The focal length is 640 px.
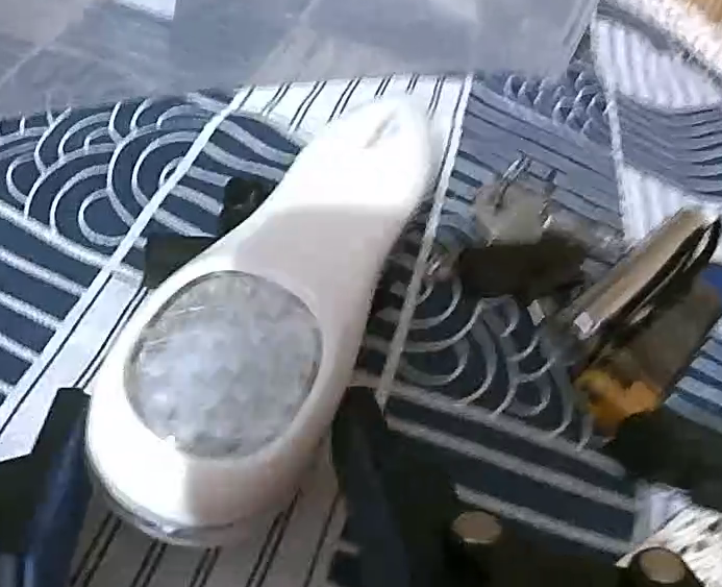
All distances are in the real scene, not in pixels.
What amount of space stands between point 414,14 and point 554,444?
15.0 centimetres

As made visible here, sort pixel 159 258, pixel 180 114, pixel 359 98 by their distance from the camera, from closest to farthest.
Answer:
pixel 159 258, pixel 180 114, pixel 359 98

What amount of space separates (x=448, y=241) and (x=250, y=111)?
76mm

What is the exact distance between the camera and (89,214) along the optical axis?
0.508ft

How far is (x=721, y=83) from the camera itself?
14.42 inches

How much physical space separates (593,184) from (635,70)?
0.443 feet

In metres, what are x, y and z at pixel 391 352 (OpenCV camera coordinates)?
(0.008, 0.015, 0.157)

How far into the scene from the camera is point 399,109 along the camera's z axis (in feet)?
0.57

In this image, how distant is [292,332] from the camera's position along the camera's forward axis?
106 millimetres

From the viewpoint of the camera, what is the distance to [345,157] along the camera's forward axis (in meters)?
0.15

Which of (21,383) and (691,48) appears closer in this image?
(21,383)

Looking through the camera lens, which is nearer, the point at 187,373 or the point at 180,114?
the point at 187,373

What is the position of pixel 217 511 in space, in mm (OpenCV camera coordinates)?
(-21, 34, 92)

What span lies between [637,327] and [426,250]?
6.6 centimetres

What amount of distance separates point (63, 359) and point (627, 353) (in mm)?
143

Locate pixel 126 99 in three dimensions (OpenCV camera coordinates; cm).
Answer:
(-7.2, -6.1, 18.4)

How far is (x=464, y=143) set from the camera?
223 mm

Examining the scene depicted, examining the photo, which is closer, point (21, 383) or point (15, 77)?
point (21, 383)

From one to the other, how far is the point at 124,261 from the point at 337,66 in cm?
11.0

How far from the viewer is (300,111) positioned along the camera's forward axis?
0.21 metres

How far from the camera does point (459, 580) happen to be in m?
0.08

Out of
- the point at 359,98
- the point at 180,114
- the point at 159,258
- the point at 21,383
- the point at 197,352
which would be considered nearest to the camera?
the point at 197,352

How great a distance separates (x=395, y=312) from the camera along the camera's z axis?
16.6 cm
